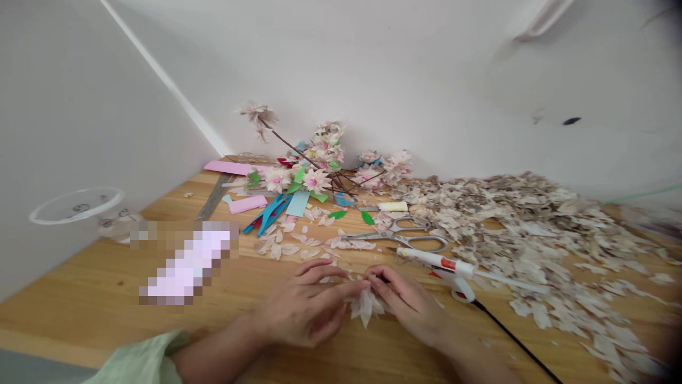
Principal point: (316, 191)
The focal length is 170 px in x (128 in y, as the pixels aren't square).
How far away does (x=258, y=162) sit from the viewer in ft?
1.828

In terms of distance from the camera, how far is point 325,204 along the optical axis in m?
0.430

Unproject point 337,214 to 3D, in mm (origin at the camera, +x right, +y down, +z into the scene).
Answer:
(50, 72, 405)

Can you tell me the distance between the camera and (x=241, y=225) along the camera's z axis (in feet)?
1.142

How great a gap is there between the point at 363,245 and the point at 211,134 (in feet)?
2.022

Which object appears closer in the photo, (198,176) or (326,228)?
(326,228)

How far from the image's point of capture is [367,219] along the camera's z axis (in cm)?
40.3

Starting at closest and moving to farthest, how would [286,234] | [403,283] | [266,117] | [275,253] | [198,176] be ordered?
[403,283]
[275,253]
[286,234]
[266,117]
[198,176]

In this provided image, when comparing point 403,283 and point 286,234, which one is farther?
point 286,234

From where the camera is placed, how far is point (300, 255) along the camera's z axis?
1.026ft

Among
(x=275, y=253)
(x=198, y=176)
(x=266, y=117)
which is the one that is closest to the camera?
(x=275, y=253)

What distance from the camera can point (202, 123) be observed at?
0.532 metres

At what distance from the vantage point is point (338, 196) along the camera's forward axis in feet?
1.446

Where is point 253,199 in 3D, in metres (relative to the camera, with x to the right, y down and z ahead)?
(-0.157, 0.024, 0.419)

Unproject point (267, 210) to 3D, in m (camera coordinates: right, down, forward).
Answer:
(-0.109, 0.056, 0.373)

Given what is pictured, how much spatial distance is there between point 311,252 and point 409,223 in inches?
9.86

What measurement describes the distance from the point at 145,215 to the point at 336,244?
0.411 m

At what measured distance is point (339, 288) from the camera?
0.597 feet

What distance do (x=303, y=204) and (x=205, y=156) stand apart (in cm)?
36.9

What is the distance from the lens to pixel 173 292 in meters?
0.261

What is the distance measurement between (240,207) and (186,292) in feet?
0.689

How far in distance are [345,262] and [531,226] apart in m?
0.492
